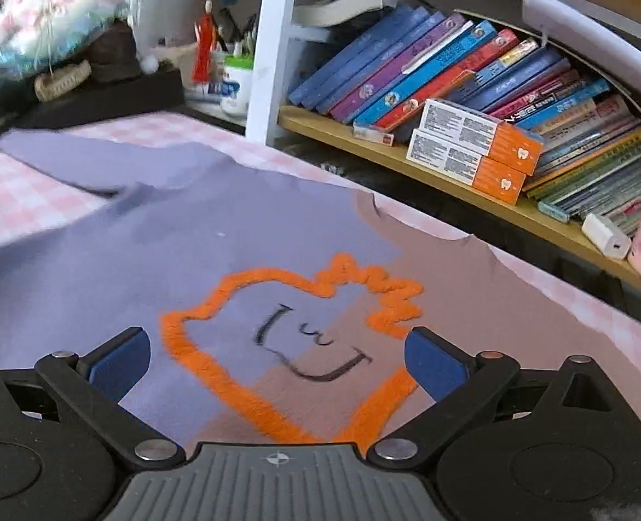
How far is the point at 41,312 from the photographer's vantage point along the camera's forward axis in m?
0.202

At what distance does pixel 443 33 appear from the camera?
0.448 metres

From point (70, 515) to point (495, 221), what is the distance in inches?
19.85

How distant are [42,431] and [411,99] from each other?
21.26 inches

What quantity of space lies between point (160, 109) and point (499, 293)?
0.597 metres

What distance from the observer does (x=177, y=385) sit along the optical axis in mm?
188

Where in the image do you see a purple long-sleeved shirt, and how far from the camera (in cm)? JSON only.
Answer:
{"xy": [158, 242], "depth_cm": 29.1}

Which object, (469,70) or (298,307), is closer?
(298,307)

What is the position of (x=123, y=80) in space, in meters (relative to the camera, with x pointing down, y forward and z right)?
(-0.288, 0.555, -0.312)

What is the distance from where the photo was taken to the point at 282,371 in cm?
21.6

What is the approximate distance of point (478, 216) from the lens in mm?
483

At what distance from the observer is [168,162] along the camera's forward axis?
1.376ft

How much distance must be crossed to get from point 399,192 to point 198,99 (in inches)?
17.13

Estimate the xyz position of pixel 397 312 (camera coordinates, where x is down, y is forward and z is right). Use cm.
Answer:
(3.7, 28.4, 5.5)

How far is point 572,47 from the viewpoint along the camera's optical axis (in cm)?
34.2

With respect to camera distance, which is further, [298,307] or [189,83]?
[189,83]

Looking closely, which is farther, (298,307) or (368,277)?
(368,277)

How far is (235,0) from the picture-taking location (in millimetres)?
814
